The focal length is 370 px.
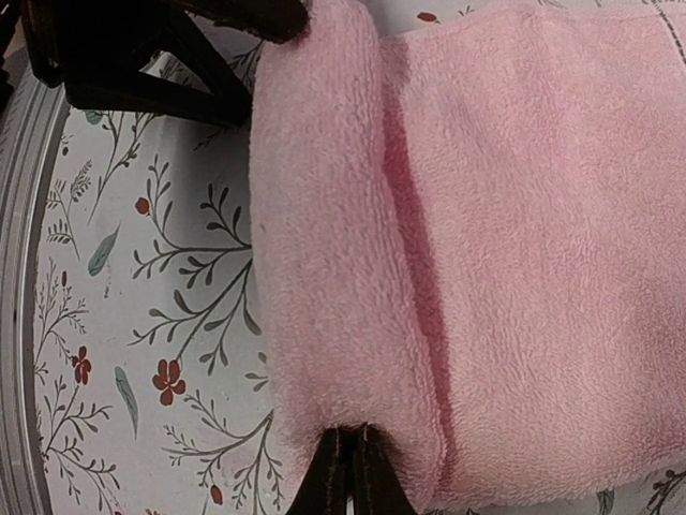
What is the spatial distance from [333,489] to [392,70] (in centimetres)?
12.1

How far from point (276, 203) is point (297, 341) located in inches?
1.55

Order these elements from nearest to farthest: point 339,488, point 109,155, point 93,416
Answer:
point 339,488 → point 93,416 → point 109,155

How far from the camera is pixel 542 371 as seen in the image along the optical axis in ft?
0.27

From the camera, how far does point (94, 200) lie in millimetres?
160

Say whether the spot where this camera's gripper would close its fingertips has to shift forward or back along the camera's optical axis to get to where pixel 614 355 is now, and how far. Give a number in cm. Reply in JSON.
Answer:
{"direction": "back", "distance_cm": 1.8}

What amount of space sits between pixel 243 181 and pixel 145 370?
0.09 meters

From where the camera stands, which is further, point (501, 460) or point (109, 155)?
point (109, 155)

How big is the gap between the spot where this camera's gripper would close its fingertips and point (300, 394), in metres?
0.02

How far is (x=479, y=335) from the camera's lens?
8.9cm

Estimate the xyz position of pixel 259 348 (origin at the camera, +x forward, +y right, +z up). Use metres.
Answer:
(0.119, -0.029, -0.031)

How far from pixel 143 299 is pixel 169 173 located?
5.6cm

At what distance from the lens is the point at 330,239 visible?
0.10 m

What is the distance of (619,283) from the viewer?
0.08m

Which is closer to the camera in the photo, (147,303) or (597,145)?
(597,145)

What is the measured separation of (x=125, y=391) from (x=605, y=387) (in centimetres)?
17.5

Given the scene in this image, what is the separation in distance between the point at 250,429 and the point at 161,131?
138mm

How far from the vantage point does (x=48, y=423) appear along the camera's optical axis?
0.14 metres

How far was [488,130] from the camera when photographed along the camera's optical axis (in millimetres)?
97

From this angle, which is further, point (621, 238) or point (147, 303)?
point (147, 303)

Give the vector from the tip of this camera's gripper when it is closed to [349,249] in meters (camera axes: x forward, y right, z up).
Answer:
(0.001, 0.000, 0.054)

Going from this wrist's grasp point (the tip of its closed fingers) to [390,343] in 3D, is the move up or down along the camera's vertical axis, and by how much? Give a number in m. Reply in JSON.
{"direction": "up", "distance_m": 0.030}

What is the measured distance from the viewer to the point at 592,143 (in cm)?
8.7

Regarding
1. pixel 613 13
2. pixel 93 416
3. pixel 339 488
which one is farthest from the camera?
pixel 93 416

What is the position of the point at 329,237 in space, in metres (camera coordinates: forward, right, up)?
(0.096, -0.004, 0.005)

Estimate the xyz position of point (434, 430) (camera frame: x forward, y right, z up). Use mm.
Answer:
(84, 23, -45)

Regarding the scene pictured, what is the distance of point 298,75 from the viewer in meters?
0.10
